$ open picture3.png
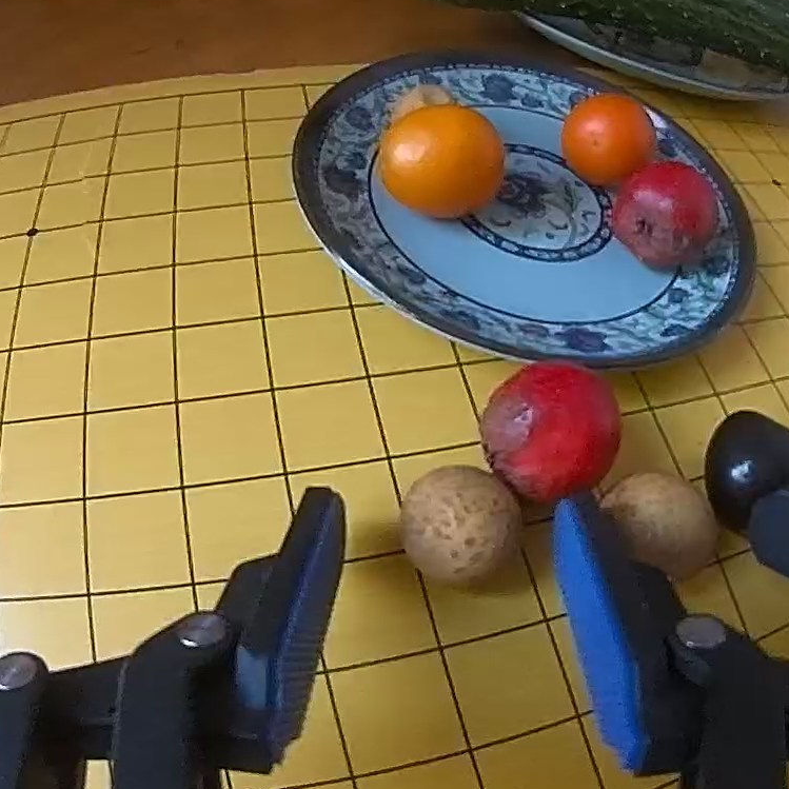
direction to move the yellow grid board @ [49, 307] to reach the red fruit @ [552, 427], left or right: right
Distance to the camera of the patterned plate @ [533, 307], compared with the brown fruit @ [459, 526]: farther.
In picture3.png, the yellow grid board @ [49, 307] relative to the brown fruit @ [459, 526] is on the left.
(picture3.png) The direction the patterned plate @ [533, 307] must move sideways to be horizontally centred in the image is left.
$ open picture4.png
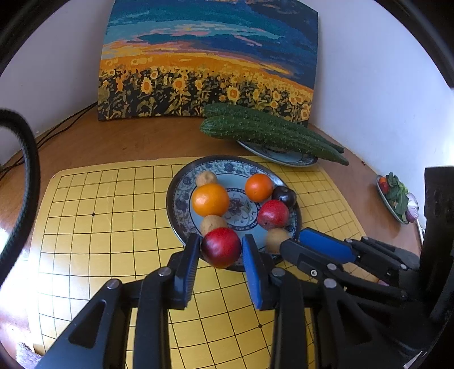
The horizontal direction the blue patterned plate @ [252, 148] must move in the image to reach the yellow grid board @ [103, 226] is left.
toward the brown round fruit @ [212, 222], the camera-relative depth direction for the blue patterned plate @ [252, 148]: closer
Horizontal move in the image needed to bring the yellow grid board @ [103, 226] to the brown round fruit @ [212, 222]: right.
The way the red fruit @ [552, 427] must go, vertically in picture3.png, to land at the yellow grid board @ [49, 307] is up.
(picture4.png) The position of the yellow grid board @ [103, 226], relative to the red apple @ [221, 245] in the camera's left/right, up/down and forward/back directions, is 12.0 cm left, 0.0 cm up and 3.6 cm forward.
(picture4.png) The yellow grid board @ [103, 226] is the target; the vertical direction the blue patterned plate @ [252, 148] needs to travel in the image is down.
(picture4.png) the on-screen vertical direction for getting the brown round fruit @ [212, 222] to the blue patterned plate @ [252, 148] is up
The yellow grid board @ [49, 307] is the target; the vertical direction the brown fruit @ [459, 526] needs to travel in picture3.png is up.
